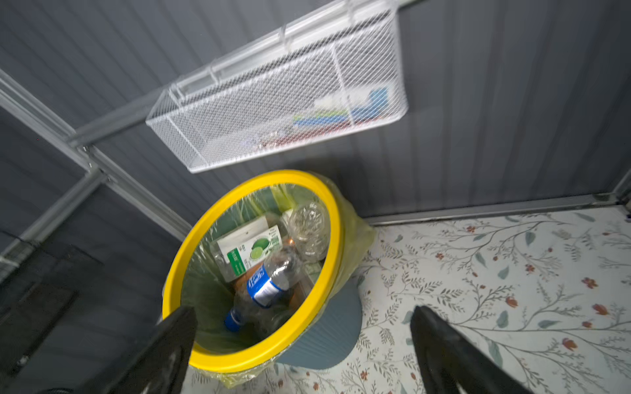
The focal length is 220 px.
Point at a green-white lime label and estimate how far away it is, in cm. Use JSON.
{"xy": [246, 253], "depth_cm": 39.8}
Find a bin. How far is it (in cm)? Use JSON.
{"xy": [314, 341], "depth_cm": 30.6}
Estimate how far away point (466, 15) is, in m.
0.296
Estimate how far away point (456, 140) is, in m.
0.427
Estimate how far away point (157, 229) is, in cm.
79.7
